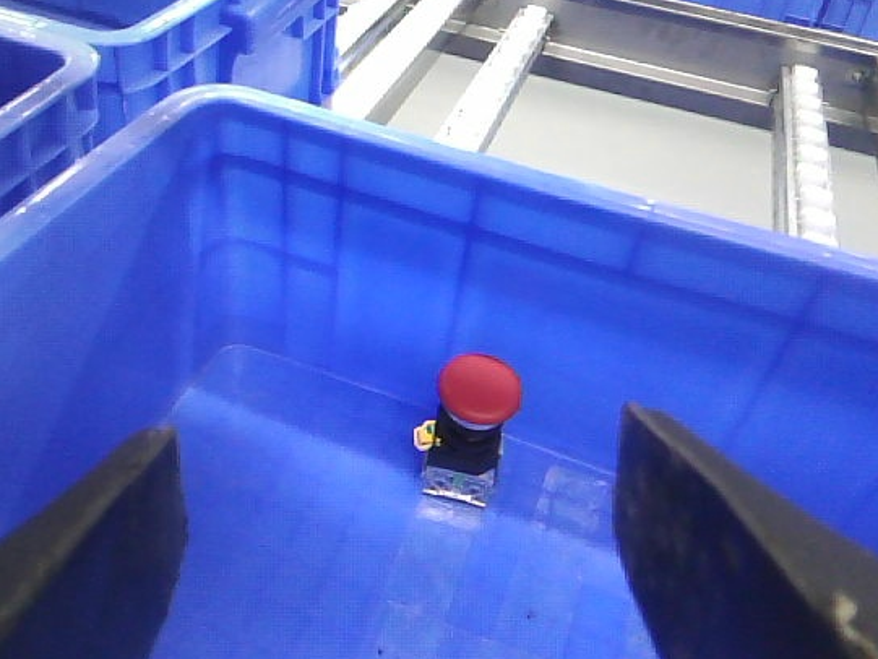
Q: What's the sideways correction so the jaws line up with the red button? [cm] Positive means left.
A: -4
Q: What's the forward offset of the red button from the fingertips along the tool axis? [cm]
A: 21
